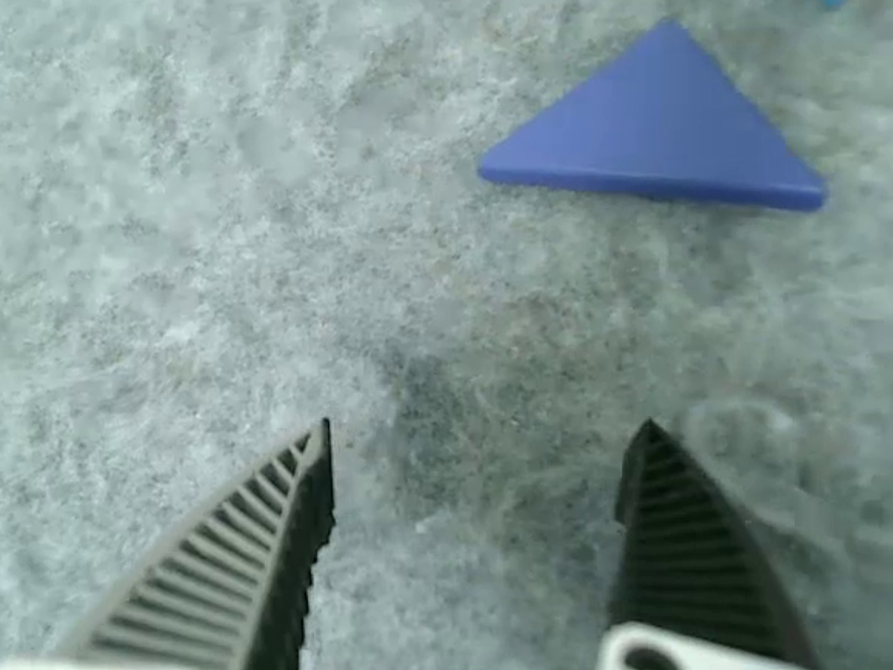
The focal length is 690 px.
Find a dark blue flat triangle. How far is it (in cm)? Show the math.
Location: (653, 123)
Edge pixels: (651, 197), (670, 21)
Apparent size = sqrt((670 - 651)**2 + (197 - 21)**2) = 177 px
Physical size ~ 3.3 cm
Depth = focal length * physical size / apparent size = 690 * 3.3 / 177 = 12.9 cm
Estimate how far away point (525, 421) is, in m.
0.136
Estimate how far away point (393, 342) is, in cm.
14.6
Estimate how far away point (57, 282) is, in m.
0.175
